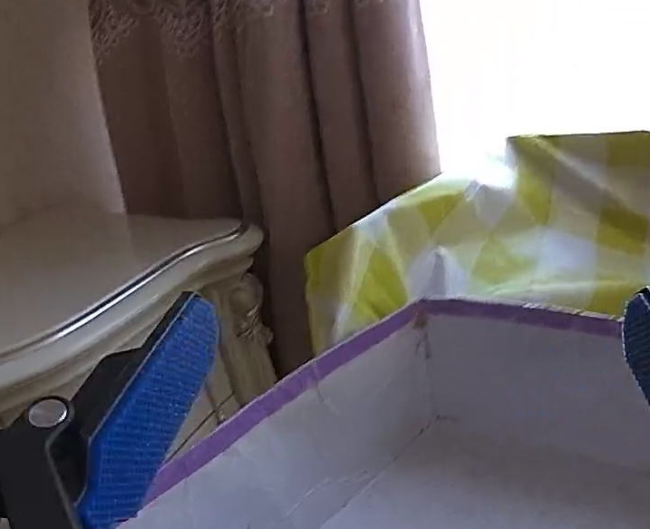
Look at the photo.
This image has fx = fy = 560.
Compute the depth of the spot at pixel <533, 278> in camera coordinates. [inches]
19.6 in.
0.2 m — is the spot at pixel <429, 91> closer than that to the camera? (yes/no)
No.
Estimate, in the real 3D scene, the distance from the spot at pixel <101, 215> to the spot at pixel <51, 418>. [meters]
0.793 m.
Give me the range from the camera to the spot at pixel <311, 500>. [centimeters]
36.5 cm.
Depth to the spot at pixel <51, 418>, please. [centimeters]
7.9 cm.
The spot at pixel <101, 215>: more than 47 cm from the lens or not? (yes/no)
Yes.
